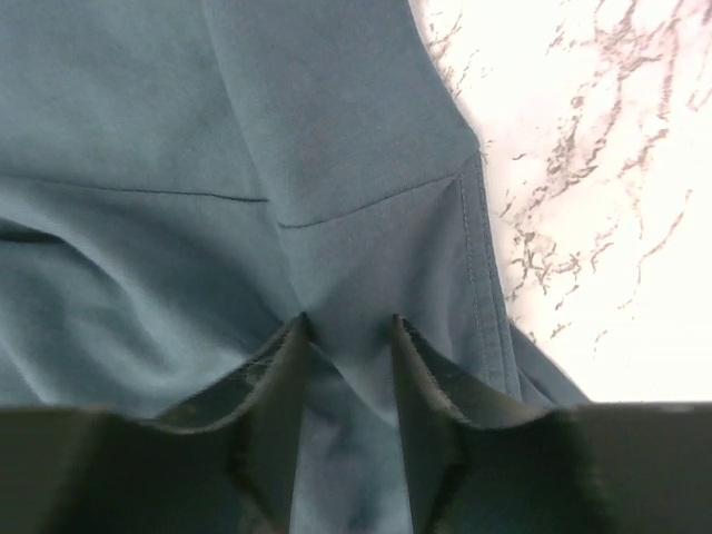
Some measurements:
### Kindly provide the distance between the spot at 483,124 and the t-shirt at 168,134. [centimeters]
I'd say 10.0 centimeters.

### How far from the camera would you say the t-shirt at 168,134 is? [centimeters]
13.3 centimeters from the camera.

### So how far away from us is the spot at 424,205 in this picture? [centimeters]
13.6 centimeters or so.

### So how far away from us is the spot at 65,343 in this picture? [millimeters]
Roughly 144 millimeters from the viewpoint.

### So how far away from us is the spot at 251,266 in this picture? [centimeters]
Depth: 14.8 centimeters.

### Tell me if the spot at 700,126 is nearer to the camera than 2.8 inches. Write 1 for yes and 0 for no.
0

